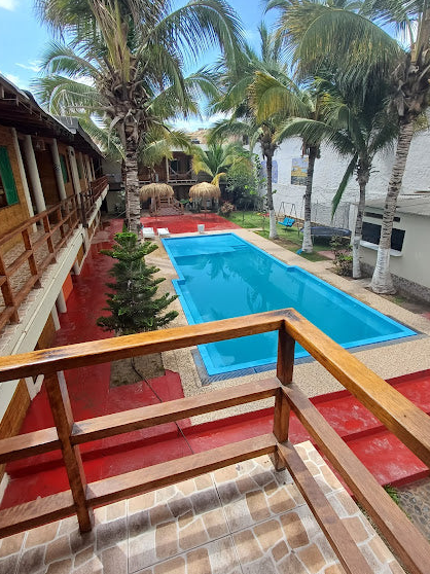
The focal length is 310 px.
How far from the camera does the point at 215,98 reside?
1057 cm

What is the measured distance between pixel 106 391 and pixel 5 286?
9.52 ft

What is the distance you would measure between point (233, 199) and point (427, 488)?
84.2 feet

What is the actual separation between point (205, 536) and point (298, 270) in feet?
36.6

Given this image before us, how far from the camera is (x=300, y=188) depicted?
20745mm

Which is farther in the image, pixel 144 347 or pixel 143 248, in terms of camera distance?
pixel 143 248

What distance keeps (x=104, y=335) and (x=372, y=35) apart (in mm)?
9192

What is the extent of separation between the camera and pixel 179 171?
29091 millimetres

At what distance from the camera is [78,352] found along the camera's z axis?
1.46 meters

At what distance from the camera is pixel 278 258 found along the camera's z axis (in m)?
13.7

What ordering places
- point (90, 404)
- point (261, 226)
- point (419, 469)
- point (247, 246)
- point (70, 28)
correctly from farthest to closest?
point (261, 226) > point (247, 246) > point (70, 28) > point (90, 404) > point (419, 469)

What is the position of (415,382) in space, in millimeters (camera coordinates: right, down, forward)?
(3866, 1828, 6035)

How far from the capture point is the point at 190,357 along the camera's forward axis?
6.63 metres

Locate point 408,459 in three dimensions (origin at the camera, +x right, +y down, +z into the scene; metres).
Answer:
(2.69, 2.38, 4.38)

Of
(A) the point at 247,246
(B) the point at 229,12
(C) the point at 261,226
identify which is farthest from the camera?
(C) the point at 261,226

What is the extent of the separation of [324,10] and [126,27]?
4686 millimetres

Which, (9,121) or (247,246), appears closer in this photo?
(9,121)

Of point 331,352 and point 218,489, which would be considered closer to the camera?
point 331,352

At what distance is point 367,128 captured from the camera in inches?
359

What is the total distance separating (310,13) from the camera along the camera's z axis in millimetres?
7170

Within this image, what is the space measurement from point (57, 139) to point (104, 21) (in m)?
3.96

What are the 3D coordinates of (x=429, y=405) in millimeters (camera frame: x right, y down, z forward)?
(3682, 2030, 5379)

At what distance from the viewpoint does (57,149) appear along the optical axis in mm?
9623
